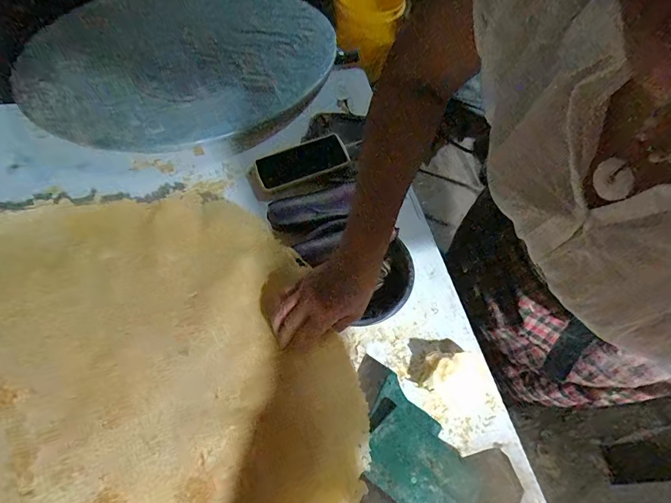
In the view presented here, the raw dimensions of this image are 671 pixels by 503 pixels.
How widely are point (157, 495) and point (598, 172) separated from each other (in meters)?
0.51

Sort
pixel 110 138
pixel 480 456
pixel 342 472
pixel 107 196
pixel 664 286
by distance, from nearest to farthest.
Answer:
pixel 664 286 → pixel 342 472 → pixel 480 456 → pixel 107 196 → pixel 110 138

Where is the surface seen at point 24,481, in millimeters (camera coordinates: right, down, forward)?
(-343, 254, 424)

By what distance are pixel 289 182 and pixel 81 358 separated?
0.41 m

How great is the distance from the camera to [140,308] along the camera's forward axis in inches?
20.91

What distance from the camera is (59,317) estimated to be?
51.9 centimetres

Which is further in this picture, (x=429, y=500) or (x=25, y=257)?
(x=25, y=257)

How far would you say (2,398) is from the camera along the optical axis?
463 mm

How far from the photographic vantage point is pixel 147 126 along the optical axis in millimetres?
800

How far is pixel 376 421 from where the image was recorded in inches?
19.09

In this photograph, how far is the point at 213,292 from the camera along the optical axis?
0.54 m

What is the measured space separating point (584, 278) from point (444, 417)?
0.32 meters

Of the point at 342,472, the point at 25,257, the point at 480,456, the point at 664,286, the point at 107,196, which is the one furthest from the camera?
the point at 107,196

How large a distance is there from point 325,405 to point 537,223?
317mm

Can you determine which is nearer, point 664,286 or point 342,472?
point 664,286

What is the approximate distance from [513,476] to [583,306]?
0.30 metres

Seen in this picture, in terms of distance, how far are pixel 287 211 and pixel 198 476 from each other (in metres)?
0.38

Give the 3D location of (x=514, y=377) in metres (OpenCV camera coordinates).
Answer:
(0.328, 0.230, 0.703)

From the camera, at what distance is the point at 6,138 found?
0.71 meters

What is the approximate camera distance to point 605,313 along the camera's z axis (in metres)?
0.26

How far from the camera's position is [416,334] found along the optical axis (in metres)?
0.56

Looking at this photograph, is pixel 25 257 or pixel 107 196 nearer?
pixel 25 257

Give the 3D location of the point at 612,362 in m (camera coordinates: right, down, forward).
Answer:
(0.370, 0.149, 0.513)
